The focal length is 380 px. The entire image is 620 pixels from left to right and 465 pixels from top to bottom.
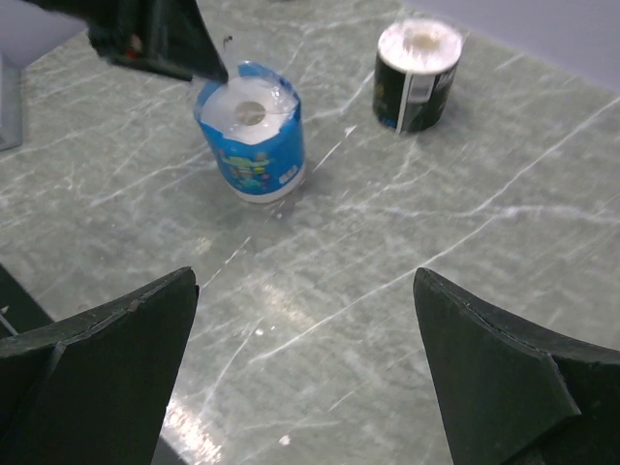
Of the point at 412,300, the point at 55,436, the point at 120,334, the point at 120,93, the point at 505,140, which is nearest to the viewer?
the point at 55,436

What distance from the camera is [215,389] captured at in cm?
38.3

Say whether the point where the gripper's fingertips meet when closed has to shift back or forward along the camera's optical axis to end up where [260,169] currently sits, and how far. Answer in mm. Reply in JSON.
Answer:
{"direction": "forward", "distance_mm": 252}

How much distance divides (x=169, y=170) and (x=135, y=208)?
2.62 inches

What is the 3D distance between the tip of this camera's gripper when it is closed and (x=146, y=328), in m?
0.061

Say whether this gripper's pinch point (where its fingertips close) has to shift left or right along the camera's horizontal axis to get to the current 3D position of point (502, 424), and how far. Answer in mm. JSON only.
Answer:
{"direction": "right", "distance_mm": 44}

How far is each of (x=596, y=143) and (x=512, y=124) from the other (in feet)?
0.357

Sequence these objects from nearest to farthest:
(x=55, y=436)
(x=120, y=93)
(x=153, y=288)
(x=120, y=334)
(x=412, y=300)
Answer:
(x=55, y=436) → (x=120, y=334) → (x=153, y=288) → (x=412, y=300) → (x=120, y=93)

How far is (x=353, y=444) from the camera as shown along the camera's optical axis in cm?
35.7

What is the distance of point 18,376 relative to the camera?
6.3 centimetres

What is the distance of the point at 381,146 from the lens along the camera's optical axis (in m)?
0.513

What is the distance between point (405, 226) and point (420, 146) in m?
0.124

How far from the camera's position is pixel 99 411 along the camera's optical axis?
85mm

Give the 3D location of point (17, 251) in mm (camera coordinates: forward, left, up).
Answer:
(462, 367, -26)

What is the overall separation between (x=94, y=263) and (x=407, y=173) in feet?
1.313

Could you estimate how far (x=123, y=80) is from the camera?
589 millimetres

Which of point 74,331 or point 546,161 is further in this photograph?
point 546,161

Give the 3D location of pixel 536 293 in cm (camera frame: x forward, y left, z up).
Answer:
(41.6, -24.1, -6.9)

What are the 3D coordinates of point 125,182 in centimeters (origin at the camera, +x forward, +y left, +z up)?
(50.1, 25.4, 6.3)

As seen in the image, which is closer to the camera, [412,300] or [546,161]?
[412,300]

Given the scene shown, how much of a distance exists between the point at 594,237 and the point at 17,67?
0.866 metres

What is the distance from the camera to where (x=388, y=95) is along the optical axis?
0.479 meters

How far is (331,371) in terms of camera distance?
387 mm

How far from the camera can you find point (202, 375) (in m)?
0.390

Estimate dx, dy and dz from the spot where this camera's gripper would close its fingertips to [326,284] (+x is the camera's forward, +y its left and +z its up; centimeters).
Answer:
(28.0, -1.6, -4.2)

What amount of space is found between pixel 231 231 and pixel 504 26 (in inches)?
20.52

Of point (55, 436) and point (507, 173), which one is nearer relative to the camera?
point (55, 436)
